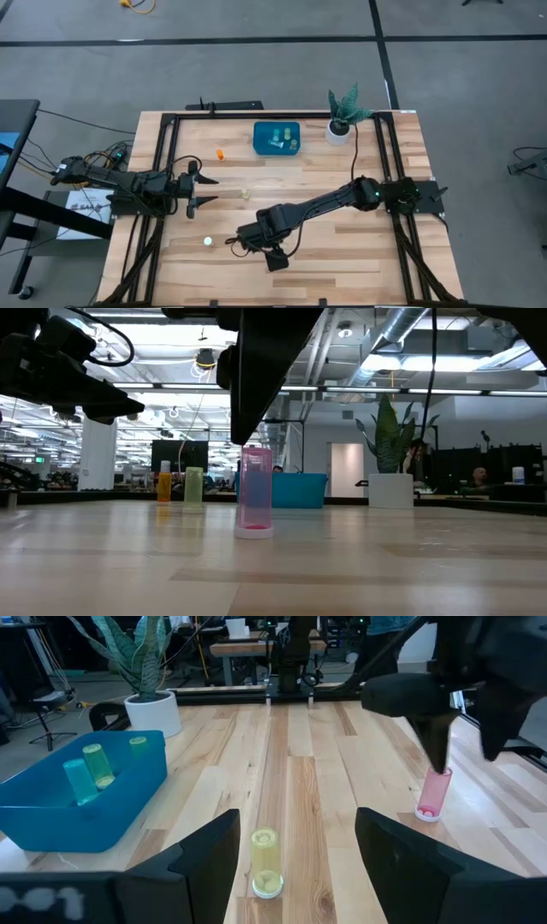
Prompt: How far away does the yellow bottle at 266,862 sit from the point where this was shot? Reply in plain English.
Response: About 22.4 cm from the camera.

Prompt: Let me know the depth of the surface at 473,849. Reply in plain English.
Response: Looks like 28.1 cm.

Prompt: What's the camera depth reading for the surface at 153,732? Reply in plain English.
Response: The camera is 40.5 cm from the surface at 153,732.

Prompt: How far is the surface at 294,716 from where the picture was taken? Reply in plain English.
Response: I'd estimate 64.4 cm.

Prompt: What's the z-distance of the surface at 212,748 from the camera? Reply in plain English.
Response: It's 51.1 cm away.

